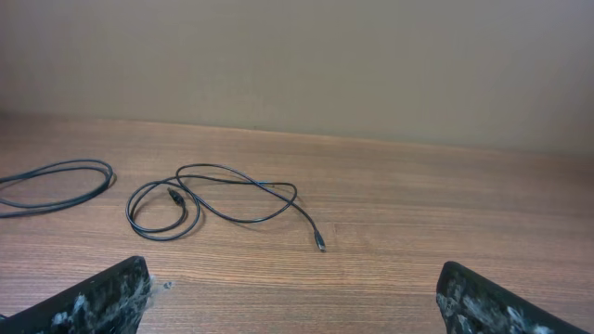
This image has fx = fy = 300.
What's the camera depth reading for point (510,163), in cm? 60.1
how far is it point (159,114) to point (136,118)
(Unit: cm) 4.7
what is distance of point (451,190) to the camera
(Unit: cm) 48.7
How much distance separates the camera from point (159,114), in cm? 61.5
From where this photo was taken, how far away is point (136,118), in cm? 61.5
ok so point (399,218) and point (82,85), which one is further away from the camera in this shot point (82,85)
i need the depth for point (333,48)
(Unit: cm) 56.1
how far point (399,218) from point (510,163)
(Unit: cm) 35.8
